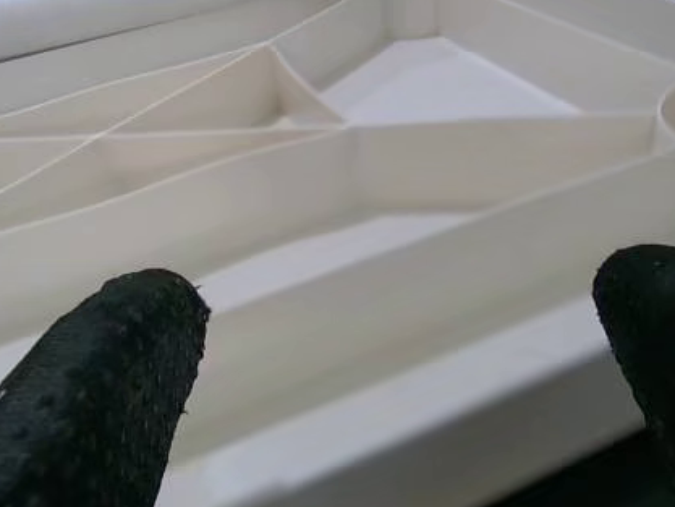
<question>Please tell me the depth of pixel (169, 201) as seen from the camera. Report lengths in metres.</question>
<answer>0.198</answer>
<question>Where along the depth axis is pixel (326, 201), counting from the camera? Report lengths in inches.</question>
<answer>8.4</answer>
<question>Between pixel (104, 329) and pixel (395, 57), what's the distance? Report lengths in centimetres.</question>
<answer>28.8</answer>
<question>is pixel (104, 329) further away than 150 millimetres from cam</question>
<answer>No.</answer>
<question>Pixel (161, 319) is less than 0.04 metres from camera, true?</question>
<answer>No.</answer>
